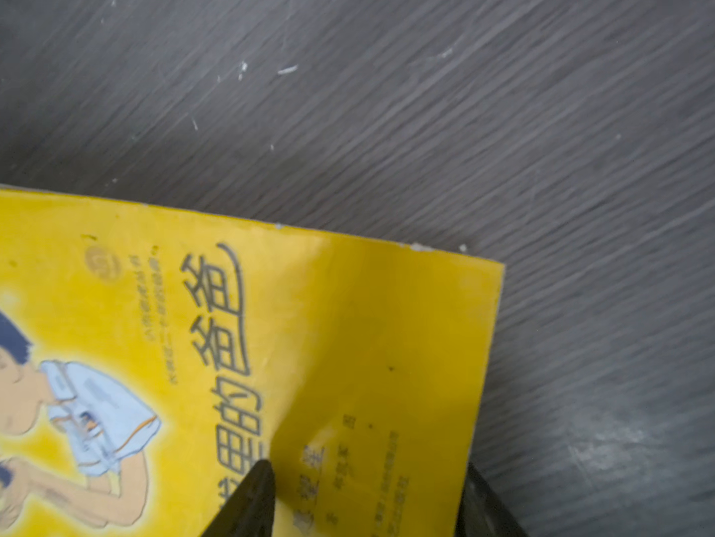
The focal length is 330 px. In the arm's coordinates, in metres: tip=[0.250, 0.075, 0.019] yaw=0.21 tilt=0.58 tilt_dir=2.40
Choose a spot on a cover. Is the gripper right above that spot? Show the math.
Cover: pixel (167, 345)
Where the gripper would land: (361, 476)
Offset right in the image ~ -0.053 m
Offset up in the image ~ 0.034 m
Image right, in the arm's axes = (cos(yaw), sin(yaw)) = (cos(0.21), sin(0.21)) = (0.978, 0.208)
Image up, in the arm's axes = (-sin(yaw), cos(yaw)) = (-0.208, 0.978)
Move = offset right * image right + offset up * image up = -0.053 * (0.978, 0.208) + 0.034 * (-0.208, 0.978) = (-0.059, 0.022) m
Goal = tip + move = (0.250, 0.075) + (-0.059, 0.022) = (0.191, 0.097) m
Length of the move = sqrt((-0.059)**2 + 0.022**2) = 0.063 m
Lined up (within 0.02 m)? 0.063 >= 0.02, so no
